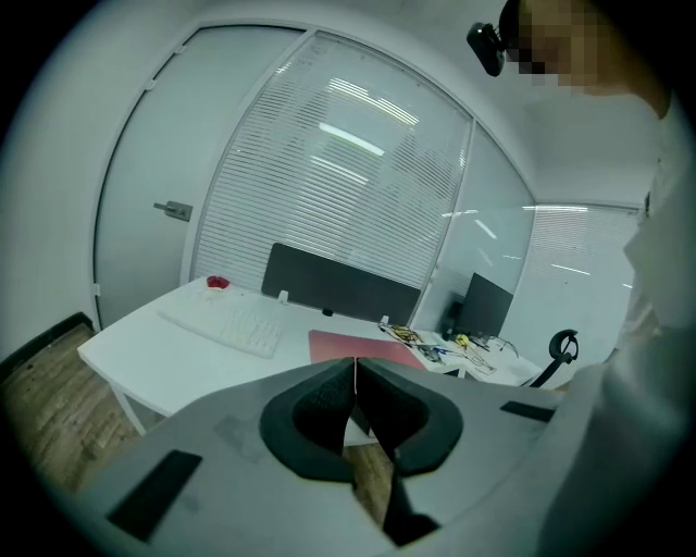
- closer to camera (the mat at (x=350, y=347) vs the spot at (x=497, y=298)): the mat at (x=350, y=347)
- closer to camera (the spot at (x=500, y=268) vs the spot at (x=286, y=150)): the spot at (x=286, y=150)
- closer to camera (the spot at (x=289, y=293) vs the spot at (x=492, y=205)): the spot at (x=289, y=293)
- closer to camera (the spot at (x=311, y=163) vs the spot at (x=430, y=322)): the spot at (x=311, y=163)
